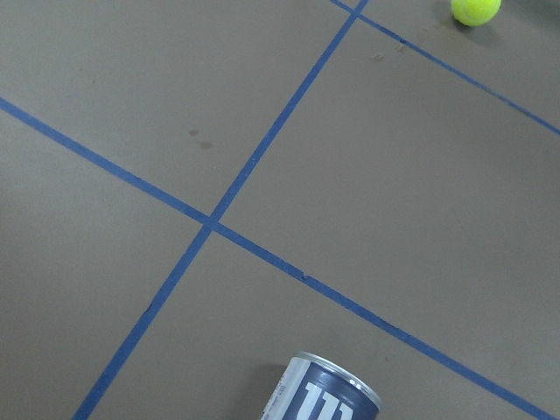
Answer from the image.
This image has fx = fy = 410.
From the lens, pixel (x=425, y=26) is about 24.1 in away.
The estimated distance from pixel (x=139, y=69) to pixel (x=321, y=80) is 8.5 in.
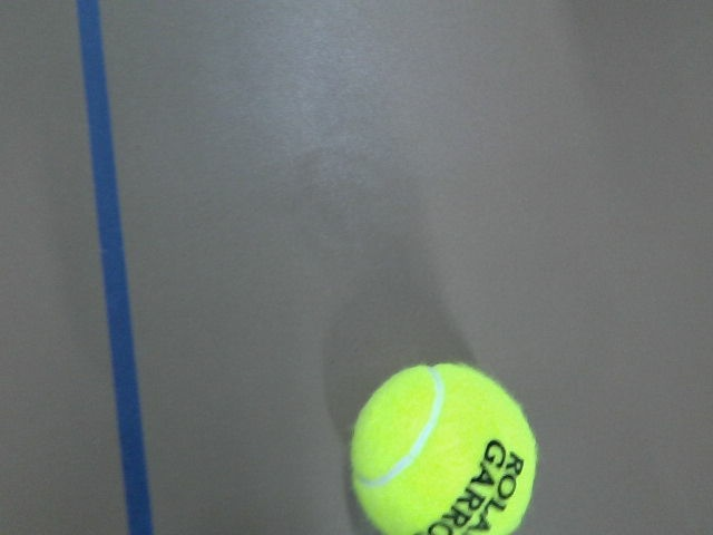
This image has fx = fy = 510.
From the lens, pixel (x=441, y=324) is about 9.7 in away.
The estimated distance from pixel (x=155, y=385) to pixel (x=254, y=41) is 6.8 in.
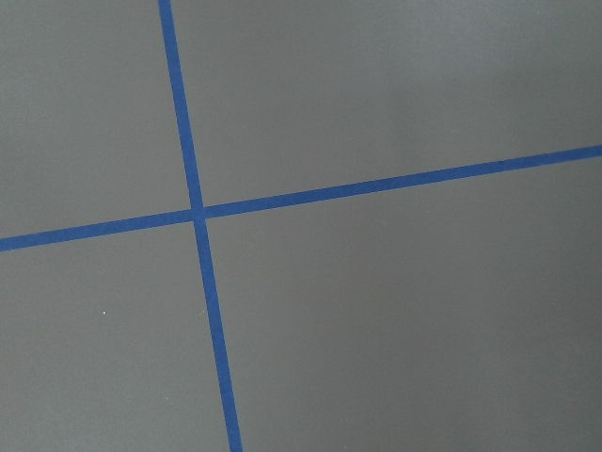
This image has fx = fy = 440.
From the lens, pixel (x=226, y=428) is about 14.2 in away.
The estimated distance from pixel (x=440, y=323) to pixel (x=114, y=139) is 12.4 in.
